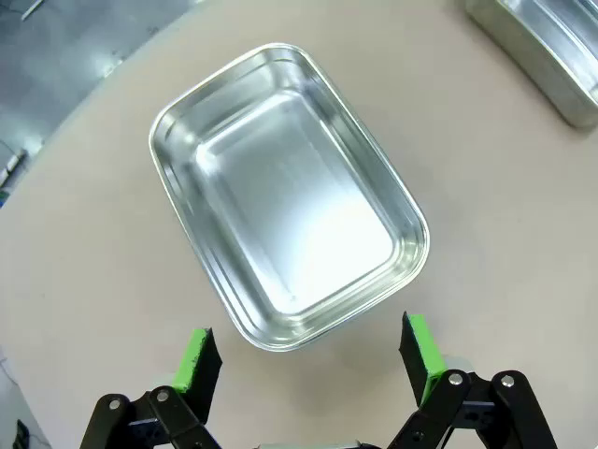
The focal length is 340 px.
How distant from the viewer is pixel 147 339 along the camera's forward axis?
25.8cm

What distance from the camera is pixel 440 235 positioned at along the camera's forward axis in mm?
238

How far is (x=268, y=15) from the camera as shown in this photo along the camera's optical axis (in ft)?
0.928

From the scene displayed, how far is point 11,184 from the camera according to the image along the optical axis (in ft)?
4.489

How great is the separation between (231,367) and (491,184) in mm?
248

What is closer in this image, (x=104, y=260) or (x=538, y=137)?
(x=538, y=137)

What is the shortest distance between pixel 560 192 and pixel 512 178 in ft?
0.166

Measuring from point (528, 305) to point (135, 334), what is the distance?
32.6cm

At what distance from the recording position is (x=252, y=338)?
195 mm

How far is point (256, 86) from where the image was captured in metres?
0.252

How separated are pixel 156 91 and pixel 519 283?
1.180ft

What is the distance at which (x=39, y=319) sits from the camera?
0.278 meters

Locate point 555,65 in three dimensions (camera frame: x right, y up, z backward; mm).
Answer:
(208, 133, -196)

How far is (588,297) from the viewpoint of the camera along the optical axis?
0.695ft

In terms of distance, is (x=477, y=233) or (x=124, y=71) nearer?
(x=477, y=233)

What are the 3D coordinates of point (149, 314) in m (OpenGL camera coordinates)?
(-0.125, -0.071, -0.260)

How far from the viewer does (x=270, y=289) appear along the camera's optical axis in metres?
0.250

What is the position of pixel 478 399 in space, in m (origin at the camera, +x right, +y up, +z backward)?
(0.056, -0.053, -0.086)

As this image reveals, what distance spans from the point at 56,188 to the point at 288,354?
287mm

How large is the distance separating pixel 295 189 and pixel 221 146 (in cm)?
7.3
